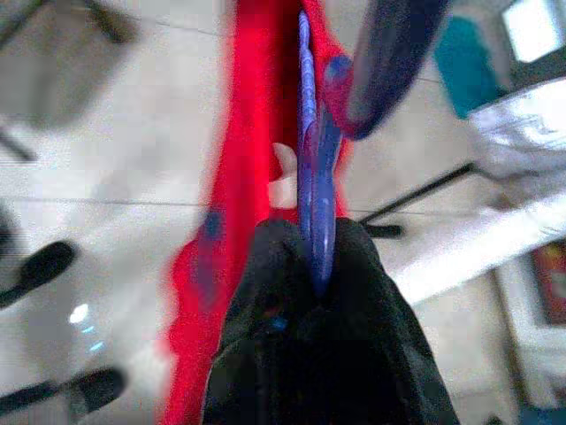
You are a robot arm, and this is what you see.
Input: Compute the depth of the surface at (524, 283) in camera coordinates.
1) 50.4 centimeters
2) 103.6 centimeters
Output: 2)
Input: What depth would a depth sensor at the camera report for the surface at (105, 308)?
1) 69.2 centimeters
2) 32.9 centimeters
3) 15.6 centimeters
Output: 1)
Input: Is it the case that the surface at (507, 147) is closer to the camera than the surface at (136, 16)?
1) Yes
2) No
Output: 1)
